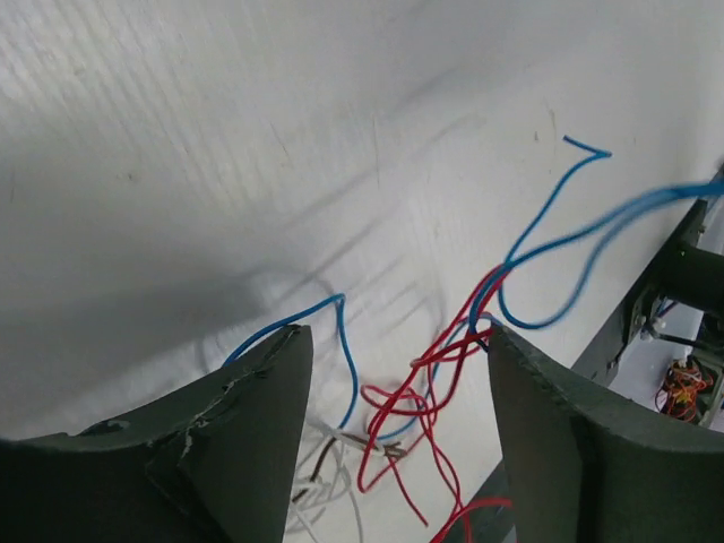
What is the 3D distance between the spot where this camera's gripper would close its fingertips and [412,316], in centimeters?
6.4

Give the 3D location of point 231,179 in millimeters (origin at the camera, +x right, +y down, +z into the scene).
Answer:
(-34, -24, 133)

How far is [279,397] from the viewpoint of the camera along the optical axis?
112mm

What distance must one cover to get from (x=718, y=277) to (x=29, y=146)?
0.560m

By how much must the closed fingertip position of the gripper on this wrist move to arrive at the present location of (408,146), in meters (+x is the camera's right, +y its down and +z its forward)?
(0.005, -0.064, 0.026)

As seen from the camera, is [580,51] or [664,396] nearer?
[580,51]

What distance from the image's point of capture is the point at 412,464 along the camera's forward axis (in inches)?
10.24

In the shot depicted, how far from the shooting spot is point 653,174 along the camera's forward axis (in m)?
0.375

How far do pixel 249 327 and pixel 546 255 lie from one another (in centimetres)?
19.7

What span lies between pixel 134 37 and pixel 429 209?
0.117m

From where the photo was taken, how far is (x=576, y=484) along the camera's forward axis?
6.9 centimetres

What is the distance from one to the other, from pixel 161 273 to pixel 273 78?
5.8cm

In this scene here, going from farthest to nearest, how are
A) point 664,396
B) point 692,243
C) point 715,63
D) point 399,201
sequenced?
point 664,396
point 692,243
point 715,63
point 399,201

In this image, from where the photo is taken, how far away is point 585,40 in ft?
0.762

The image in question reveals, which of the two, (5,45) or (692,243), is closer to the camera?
(5,45)

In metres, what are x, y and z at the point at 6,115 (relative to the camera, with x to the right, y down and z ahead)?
(-0.067, -0.029, 0.098)

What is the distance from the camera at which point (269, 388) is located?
4.08 inches

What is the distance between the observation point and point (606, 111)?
27.6 cm

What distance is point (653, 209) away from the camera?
0.410 m

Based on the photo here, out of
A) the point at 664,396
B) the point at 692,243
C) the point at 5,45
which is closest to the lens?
the point at 5,45

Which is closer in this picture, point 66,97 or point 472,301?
point 66,97

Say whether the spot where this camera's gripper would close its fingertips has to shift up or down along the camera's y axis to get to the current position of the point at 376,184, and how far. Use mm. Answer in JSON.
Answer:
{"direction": "up", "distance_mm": 49}

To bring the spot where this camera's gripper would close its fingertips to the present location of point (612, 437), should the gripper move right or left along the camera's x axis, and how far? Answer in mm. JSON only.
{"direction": "right", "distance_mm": 22}

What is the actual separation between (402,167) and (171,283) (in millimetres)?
87

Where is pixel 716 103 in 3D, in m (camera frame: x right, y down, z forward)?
(0.337, -0.160, 0.435)

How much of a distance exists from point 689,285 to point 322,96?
1.611 ft

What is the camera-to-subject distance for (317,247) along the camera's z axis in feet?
0.531
